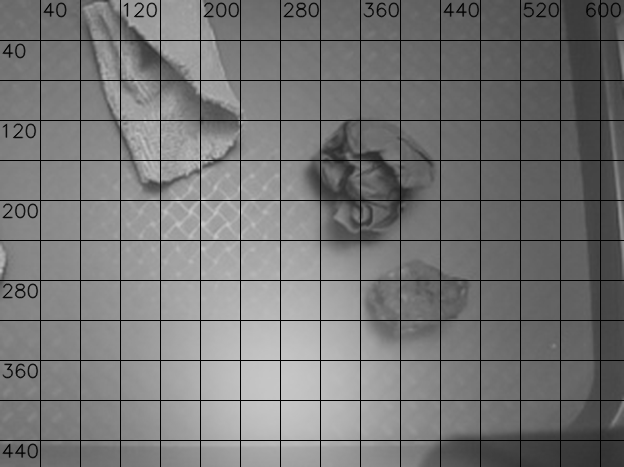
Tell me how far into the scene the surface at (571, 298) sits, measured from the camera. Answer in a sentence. From the lens, the surface at (571, 298) is about 12.7 in away.
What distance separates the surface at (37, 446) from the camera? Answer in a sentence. From the lens, the surface at (37, 446) is about 10.2 in away.
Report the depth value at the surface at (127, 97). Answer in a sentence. Seen from the camera, the surface at (127, 97) lies at a depth of 11.3 in.
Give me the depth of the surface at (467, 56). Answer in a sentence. In camera coordinates, the surface at (467, 56) has a depth of 13.4 in.
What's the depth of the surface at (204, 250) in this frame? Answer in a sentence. The surface at (204, 250) is at a depth of 11.5 in.
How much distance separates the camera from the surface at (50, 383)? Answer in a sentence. Measured from the camera, the surface at (50, 383) is 10.5 in away.
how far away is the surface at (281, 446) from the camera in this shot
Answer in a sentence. The estimated depth of the surface at (281, 446) from the camera is 11.1 in.
